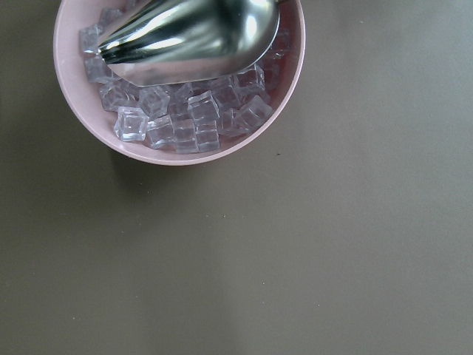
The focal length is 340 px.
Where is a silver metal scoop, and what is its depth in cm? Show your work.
Pixel: (168, 41)
Endpoints: (100, 42), (270, 42)
Apparent span = 270 - 100 = 170 px
True span: about 14.0 cm
Distance from the camera = focal length * true span / apparent span = 340 * 14.0 / 170 = 28.0 cm
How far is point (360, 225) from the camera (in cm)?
34.2
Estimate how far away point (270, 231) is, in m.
0.346
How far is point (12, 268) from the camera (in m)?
0.358
